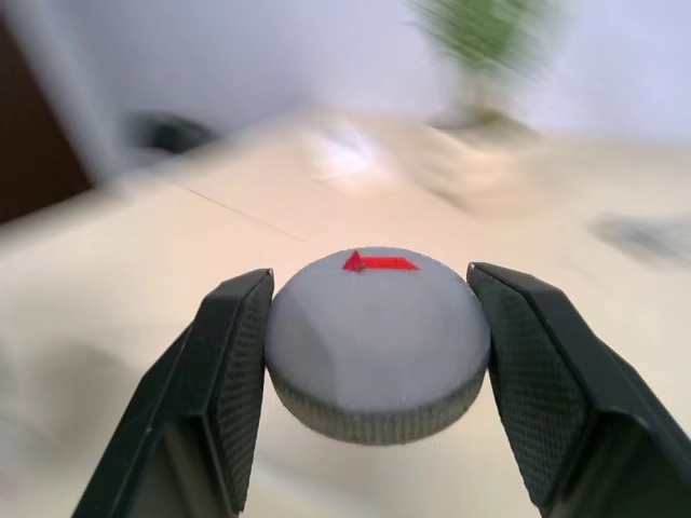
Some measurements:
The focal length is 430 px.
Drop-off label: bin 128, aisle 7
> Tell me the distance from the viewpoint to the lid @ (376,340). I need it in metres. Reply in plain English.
The depth of the lid @ (376,340) is 0.080 meters.
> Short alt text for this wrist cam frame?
Gripper holding a round grey cap
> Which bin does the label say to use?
Bin 128
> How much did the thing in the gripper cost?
I can't tell its price from the photo.
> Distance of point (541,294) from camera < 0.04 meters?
no
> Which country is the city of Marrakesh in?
Morocco
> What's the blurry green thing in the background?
It looks like a small plant.
